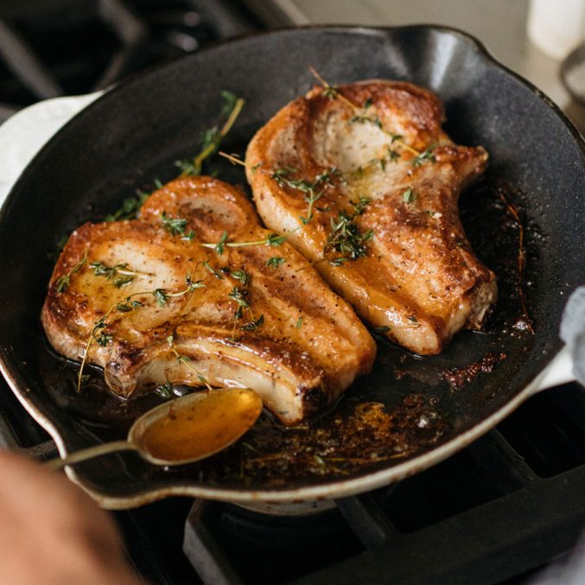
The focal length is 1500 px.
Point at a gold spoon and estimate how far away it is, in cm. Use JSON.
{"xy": [181, 429], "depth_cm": 74.2}
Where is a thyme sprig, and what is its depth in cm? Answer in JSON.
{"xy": [130, 307], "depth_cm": 80.5}
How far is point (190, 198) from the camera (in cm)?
86.2
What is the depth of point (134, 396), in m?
0.785
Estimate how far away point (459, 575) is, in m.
0.706
